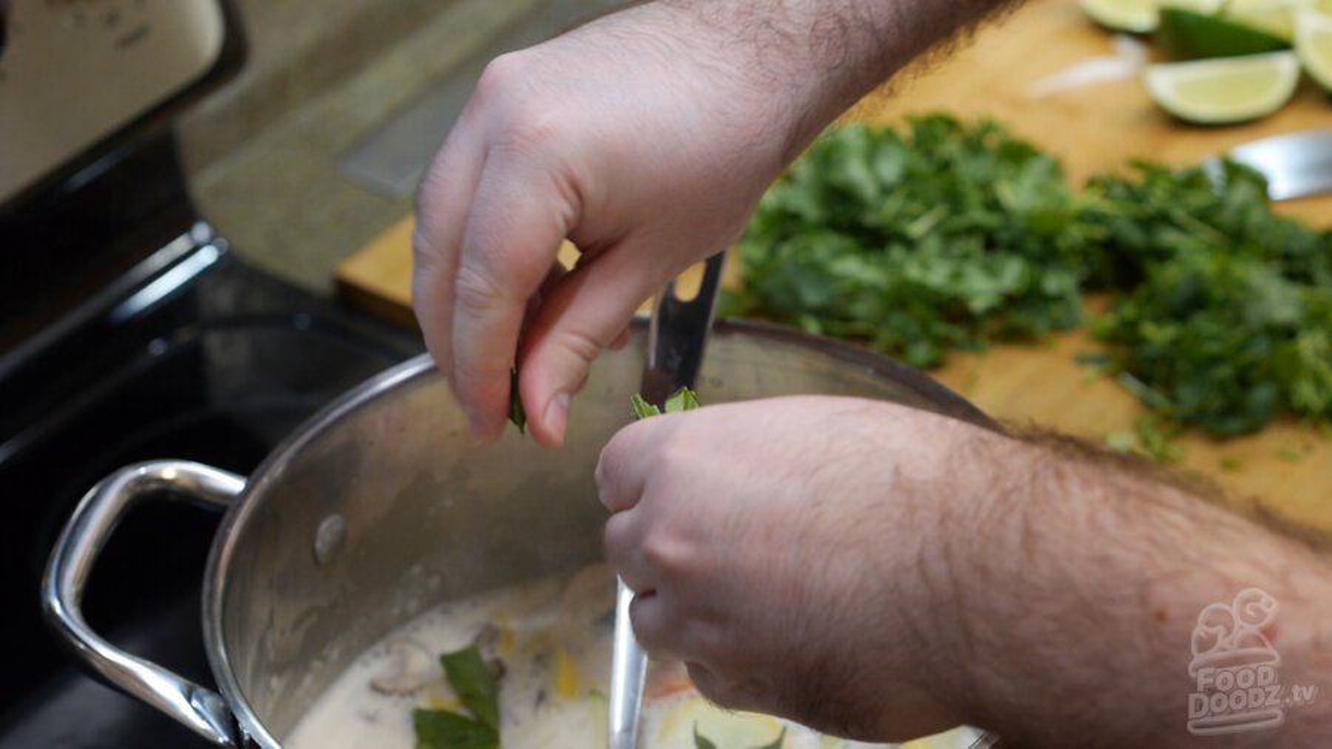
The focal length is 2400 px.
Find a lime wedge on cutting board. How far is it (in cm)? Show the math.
Pixel: (1224, 86)
Edges: (1147, 92), (1298, 80)
Size in the image = √((1298 − 1147)² + (92 − 80)²) = 151 px
Real size ≈ 5.3 cm
Distance from the camera = focal length × real size / size in the image = 2400 × 5.3 / 151 = 84.2 cm
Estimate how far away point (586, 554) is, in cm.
65.8
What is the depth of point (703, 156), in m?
0.541
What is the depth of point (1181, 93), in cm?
83.7
